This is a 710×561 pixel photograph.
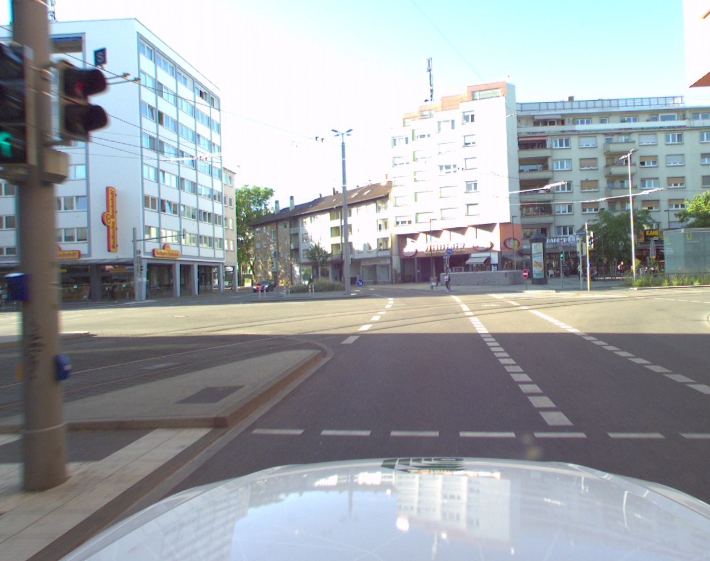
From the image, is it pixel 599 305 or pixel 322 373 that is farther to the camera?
pixel 599 305

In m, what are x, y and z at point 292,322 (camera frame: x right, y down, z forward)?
(-1.98, 1.37, 17.42)

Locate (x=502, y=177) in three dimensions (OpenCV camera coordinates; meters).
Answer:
(17.69, -11.96, 57.16)

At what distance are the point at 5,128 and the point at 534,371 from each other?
677 centimetres

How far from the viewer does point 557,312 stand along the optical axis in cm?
1652

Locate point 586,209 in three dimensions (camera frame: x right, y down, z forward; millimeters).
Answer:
(31523, -9424, 64028)

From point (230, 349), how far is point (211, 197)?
2081 inches

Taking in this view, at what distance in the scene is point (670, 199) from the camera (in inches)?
2264

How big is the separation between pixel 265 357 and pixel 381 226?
67.1 m

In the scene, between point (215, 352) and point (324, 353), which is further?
point (215, 352)

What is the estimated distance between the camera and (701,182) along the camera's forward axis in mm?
56815

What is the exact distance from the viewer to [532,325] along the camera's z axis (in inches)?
521

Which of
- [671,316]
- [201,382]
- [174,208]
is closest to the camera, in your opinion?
[201,382]

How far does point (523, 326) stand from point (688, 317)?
16.8 feet

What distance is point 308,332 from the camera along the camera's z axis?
1368cm

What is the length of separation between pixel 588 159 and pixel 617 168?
3766 mm

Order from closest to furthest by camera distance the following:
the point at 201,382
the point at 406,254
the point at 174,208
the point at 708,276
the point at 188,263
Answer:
the point at 201,382 → the point at 708,276 → the point at 174,208 → the point at 188,263 → the point at 406,254

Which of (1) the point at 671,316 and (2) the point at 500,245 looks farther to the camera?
(2) the point at 500,245

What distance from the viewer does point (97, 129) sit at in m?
4.07

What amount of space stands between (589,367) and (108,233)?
1813 inches

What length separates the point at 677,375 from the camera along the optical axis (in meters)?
6.80

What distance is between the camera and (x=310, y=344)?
37.3ft

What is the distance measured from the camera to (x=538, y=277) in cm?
4622
